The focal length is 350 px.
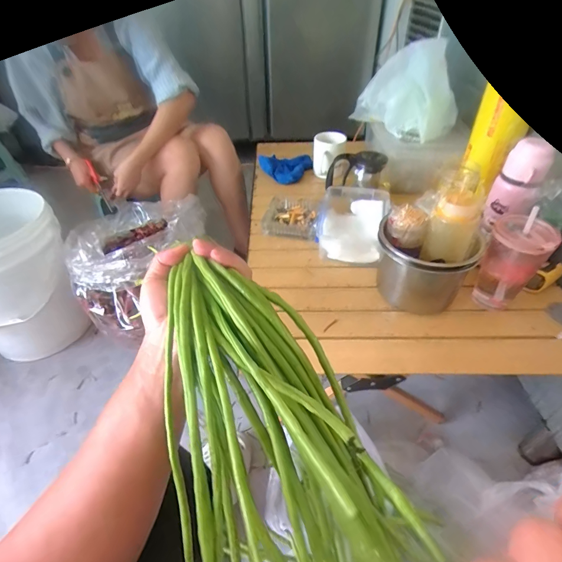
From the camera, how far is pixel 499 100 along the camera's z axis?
2.203 feet

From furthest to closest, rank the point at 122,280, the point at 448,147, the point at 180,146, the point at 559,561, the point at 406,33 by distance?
the point at 406,33 > the point at 180,146 > the point at 448,147 > the point at 122,280 > the point at 559,561

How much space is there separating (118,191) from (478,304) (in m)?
0.937

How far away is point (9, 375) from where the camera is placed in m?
1.018

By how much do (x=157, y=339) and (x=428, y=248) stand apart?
452 mm

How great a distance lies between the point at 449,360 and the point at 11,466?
39.42 inches

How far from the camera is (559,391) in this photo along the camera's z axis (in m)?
0.673

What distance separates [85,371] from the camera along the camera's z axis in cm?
99.3

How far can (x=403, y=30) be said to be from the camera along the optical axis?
4.282 ft

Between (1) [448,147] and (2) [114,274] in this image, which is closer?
(2) [114,274]

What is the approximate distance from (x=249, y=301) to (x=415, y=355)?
381 millimetres

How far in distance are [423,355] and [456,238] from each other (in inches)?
7.55

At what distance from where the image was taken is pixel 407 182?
2.921ft

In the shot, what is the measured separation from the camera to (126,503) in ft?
0.851

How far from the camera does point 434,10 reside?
1258mm

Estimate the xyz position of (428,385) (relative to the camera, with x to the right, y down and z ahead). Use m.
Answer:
(0.403, 0.285, 0.966)

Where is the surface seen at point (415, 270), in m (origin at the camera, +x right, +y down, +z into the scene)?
(0.215, -0.017, 0.565)

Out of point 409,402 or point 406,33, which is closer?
point 409,402

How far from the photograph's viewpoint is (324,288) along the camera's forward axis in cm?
65.9

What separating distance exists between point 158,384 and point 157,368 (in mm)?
12

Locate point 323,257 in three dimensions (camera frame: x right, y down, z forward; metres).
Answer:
(0.085, -0.048, 0.709)

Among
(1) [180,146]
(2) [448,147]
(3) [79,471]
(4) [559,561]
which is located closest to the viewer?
(4) [559,561]
